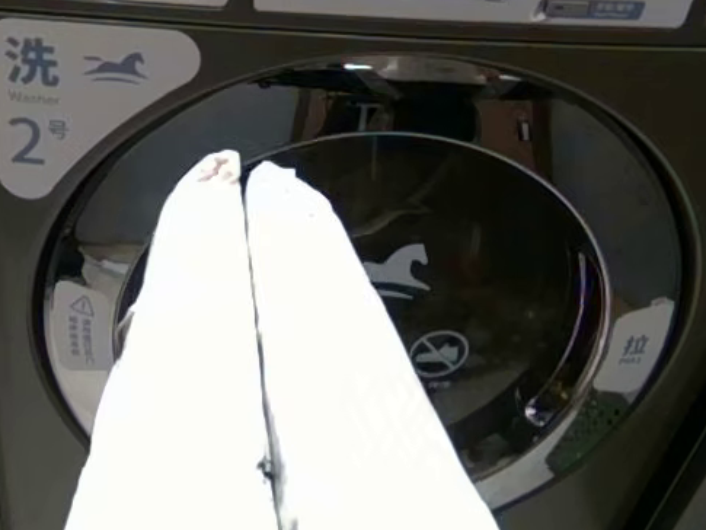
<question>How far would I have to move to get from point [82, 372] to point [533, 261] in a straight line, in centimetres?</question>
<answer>39.0 cm</answer>
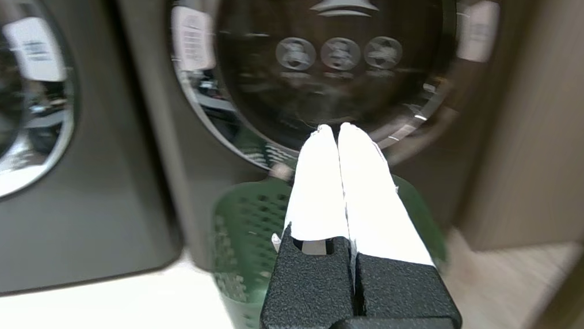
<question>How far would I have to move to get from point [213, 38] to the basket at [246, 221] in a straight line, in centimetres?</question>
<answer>36.6 cm</answer>
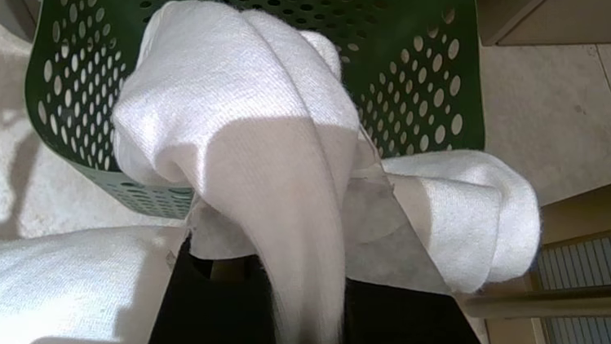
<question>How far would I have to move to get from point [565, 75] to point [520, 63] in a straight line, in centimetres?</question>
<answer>7.5 cm</answer>
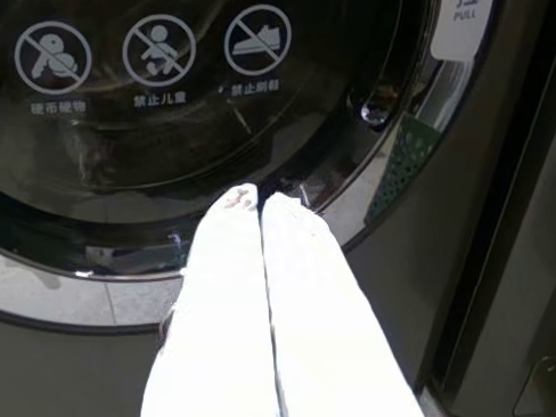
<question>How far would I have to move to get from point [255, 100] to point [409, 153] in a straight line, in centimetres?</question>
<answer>15.3 cm</answer>
